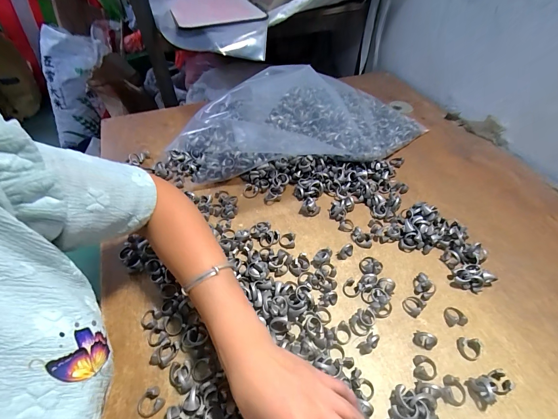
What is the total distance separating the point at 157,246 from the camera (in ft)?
1.007

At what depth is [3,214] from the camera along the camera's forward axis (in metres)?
0.186

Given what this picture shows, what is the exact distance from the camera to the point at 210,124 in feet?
1.785

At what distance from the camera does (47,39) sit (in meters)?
1.374

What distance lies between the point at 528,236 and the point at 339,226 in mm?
300

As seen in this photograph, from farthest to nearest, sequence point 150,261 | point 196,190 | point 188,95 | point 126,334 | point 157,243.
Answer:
point 188,95, point 196,190, point 150,261, point 126,334, point 157,243

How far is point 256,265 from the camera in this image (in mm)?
378

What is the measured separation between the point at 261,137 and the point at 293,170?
0.092m

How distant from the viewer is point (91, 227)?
0.842 feet

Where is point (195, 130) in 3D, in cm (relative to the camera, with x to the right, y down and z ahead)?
(-16.0, -15.1, 53.4)

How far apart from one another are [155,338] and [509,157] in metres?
0.712

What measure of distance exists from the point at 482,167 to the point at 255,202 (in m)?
0.448

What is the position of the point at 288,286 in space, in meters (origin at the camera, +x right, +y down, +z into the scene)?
(0.013, 0.101, 0.367)

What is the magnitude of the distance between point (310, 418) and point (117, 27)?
1609mm

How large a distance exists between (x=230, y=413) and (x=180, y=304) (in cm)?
13.5

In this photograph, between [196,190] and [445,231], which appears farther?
[196,190]

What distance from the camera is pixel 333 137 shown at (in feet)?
1.702

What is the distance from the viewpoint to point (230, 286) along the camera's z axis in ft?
0.976

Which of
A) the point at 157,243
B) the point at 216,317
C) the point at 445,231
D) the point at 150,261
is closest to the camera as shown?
the point at 216,317

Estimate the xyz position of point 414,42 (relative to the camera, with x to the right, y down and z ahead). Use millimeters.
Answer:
(380, -469, 782)

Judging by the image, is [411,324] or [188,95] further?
[188,95]

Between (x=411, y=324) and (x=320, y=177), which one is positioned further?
(x=320, y=177)

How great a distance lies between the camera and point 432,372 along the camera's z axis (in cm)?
31.9
